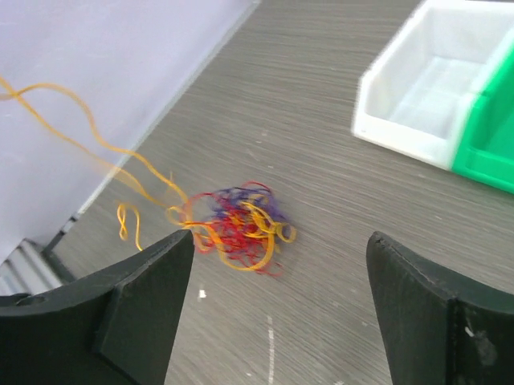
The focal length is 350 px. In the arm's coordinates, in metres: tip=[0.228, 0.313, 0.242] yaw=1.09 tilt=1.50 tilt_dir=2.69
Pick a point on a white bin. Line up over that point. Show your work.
White bin: pixel (436, 64)
Spot straight below the gripper: (376, 347)
Gap right in the image ≈ 0.137 m
Gap up in the image ≈ 0.333 m
Image right, in the arm's axes = (cos(yaw), sin(yaw)) = (cos(1.09), sin(1.09)) = (0.462, 0.887)
Image up, in the arm's axes = (-sin(yaw), cos(yaw)) = (-0.887, 0.462)
Move = gap right × image right + gap up × image up = 0.137 × (0.462, 0.887) + 0.333 × (-0.887, 0.462) = (-0.232, 0.275) m
Goal = tip + move = (0.228, 0.313) + (-0.232, 0.275) = (-0.004, 0.588) m
Length of the move = √((-0.232)² + 0.275²) = 0.360 m
Lined up before moving (within 0.02 m)? 0.360 ≥ 0.02, so no
